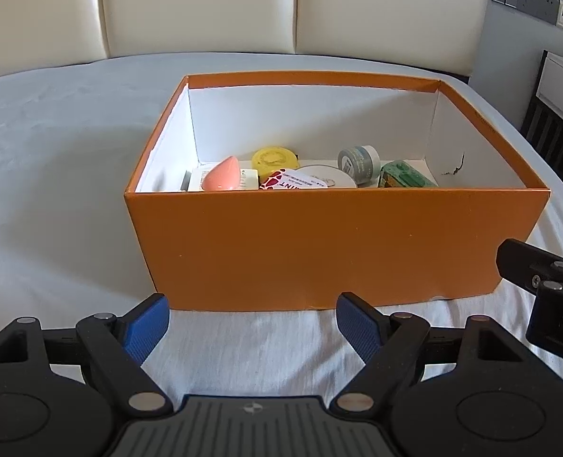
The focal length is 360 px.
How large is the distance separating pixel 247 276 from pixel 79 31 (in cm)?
77.1

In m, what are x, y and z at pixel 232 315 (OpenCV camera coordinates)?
(-0.035, 0.064, 0.256)

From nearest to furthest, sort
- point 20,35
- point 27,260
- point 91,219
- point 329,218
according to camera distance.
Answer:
1. point 329,218
2. point 27,260
3. point 91,219
4. point 20,35

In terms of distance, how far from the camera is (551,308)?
87 mm

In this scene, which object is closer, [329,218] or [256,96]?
[329,218]

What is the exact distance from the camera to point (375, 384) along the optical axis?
0.225ft

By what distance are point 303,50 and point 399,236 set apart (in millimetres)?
617

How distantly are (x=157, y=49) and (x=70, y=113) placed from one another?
290mm

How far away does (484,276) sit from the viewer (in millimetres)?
243

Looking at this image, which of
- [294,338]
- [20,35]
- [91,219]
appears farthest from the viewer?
[20,35]

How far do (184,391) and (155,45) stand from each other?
0.72 meters

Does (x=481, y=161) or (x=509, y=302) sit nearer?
(x=509, y=302)

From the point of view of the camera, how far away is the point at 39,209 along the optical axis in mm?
325

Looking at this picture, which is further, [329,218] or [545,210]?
[545,210]

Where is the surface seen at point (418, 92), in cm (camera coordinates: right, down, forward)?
(14.9, -14.3, 33.8)

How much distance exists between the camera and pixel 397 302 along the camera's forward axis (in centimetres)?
25.5

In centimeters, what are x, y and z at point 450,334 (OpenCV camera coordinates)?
(5.0, 3.1, 9.2)

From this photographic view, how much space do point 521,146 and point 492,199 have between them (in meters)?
0.40

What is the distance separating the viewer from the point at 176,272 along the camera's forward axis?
224mm

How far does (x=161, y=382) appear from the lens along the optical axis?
8.40 inches

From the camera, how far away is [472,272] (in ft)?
0.78

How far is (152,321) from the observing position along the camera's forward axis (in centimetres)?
11.2

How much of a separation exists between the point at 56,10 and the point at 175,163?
68.4 centimetres
